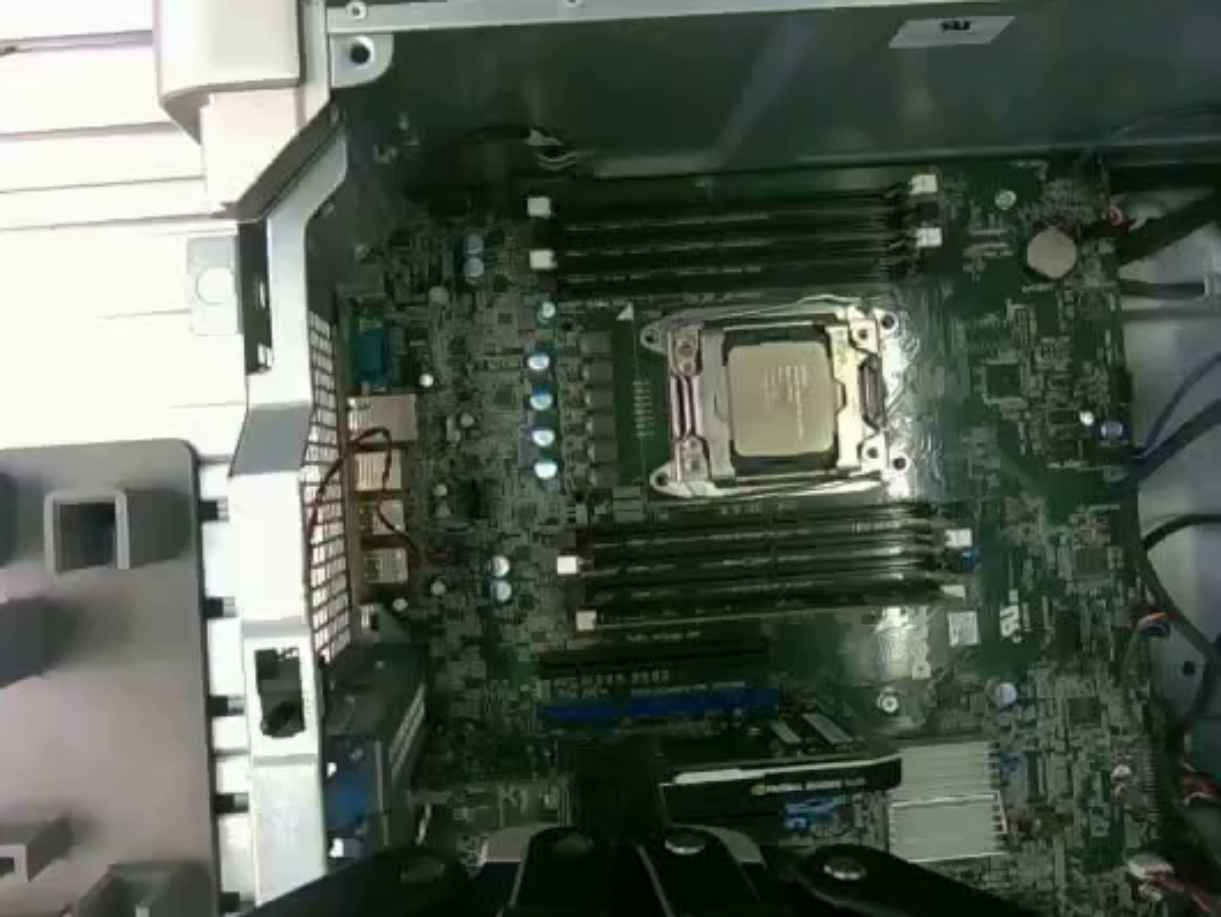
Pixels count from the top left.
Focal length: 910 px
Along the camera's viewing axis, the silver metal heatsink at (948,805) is 13.6 in out.
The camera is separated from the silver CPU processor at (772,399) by 13.9 in.
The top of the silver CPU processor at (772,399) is 0.7 in above the table.
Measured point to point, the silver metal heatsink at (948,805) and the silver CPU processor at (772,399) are 6.6 in apart.
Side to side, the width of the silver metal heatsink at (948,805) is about 1.7 in.
